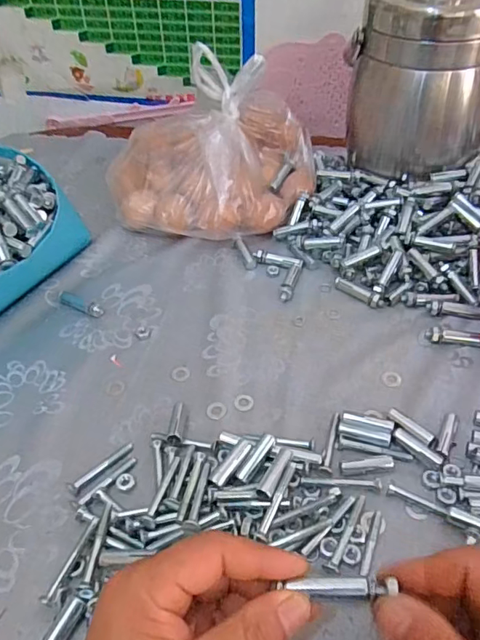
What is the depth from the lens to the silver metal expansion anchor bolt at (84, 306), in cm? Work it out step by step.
Edges: (59, 296), (103, 314)
Actual span across the line of sight ~ 4.8 cm
Span in pixels = sqrt((103 - 59)**2 + (314 - 296)**2) = 48 px
Focal length ~ 510 px
Depth = focal length * actual span / span in pixels = 510 * 4.8 / 48 = 51.0 cm
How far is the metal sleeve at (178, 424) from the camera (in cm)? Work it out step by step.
Edges: (183, 403), (173, 445)
Actual span across the line of sight ~ 3.5 cm
Span in pixels = sqrt((183 - 173)**2 + (445 - 403)**2) = 43 px
Depth = focal length * actual span / span in pixels = 510 * 3.5 / 43 = 41.5 cm
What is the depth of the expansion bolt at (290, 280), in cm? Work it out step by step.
Edges: (297, 263), (282, 302)
Actual span across the line of sight ~ 4.4 cm
Span in pixels = sqrt((297 - 282)**2 + (302 - 263)**2) = 42 px
Depth = focal length * actual span / span in pixels = 510 * 4.4 / 42 = 53.4 cm
